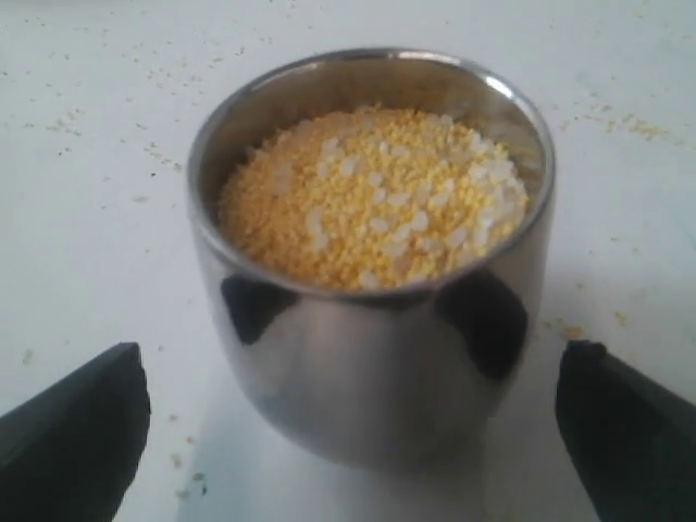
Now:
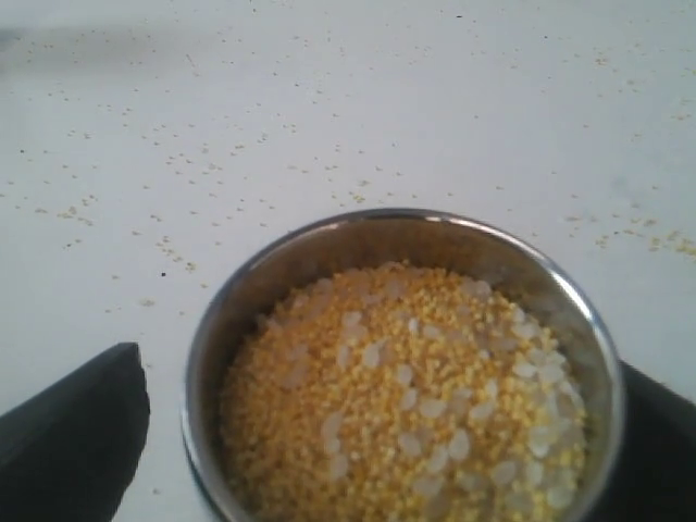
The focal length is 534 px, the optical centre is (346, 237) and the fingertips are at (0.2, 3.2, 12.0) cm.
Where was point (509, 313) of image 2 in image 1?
[467, 137]
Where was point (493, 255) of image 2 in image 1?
[455, 91]
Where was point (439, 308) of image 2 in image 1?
[407, 134]
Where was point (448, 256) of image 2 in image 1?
[416, 98]
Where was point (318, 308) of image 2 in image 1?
[300, 140]
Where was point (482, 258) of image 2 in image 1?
[446, 96]
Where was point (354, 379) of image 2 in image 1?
[332, 185]
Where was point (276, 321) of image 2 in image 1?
[264, 151]
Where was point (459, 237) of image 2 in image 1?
[426, 79]
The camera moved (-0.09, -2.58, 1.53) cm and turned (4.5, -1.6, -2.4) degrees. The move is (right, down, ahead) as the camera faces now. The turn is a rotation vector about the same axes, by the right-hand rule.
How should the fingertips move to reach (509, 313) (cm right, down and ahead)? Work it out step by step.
Match in image 1: (467, 137)
Lens distortion: small
Without the rotation = (467, 137) rotated by (-4.5, 1.6, 2.4) degrees = (485, 185)
Shift in y = 185 − 313 = -128 px
Pixels from centre = 185 − 237 = -52 px
Depth = (focal length × move down − pixels from centre × move ahead) / shift = (534 × (-2.58) − (-52) × 1.53) / (-128) = (-1377.72 − (-79.56)) / (-128) = -1298.16 / (-128) = 10.1 cm
Right of the camera = (x − centre x) × depth / focal length = (509 − 346) × 10.1 / 534 = 3.1 cm
Down from the camera = (y − centre y) × depth / focal length = (313 − 237) × 10.1 / 534 = 1.4 cm
From the fingertips = (right, down, depth) − fingertips = (3.1, 1.4, 10.1) − (0.2, 3.2, 12.0) = (2.9, -1.8, -1.9) cm
Between the fingers? no
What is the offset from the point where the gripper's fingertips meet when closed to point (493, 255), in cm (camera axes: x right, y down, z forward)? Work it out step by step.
Match in image 1: (455, 91)
Lens distortion: small
Without the rotation = (455, 91) rotated by (-4.5, 1.6, 2.4) degrees = (474, 139)
Shift in y = 139 − 255 = -116 px
Pixels from centre = 139 − 237 = -98 px
Depth = (focal length × move down − pixels from centre × move ahead) / shift = (534 × (-2.58) − (-98) × 1.53) / (-116) = (-1377.72 − (-149.94)) / (-116) = -1227.78 / (-116) = 10.6 cm
Right of the camera = (x − centre x) × depth / focal length = (493 − 346) × 10.6 / 534 = 2.9 cm
Down from the camera = (y − centre y) × depth / focal length = (255 − 237) × 10.6 / 534 = 0.4 cm
From the fingertips = (right, down, depth) − fingertips = (2.9, 0.4, 10.6) − (0.2, 3.2, 12.0) = (2.7, -2.8, -1.4) cm
Between the fingers? no
